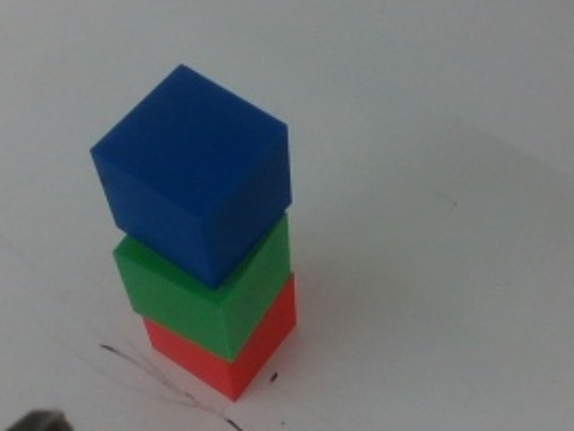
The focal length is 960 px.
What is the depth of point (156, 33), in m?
0.589
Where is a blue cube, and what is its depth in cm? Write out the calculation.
Pixel: (190, 156)
Edge pixels: (120, 121), (275, 224)
Apparent size = √((275 - 120)² + (224 - 121)²) = 186 px
Real size ≈ 7.2 cm
Depth = focal length · real size / apparent size = 960 · 7.2 / 186 = 37.2 cm
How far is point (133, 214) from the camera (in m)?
0.367
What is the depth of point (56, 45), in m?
0.583
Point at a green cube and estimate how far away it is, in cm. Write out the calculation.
Pixel: (214, 316)
Edge pixels: (133, 304), (281, 284)
Apparent size = √((281 - 133)² + (304 - 284)²) = 149 px
Real size ≈ 6.4 cm
Depth = focal length · real size / apparent size = 960 · 6.4 / 149 = 41.2 cm
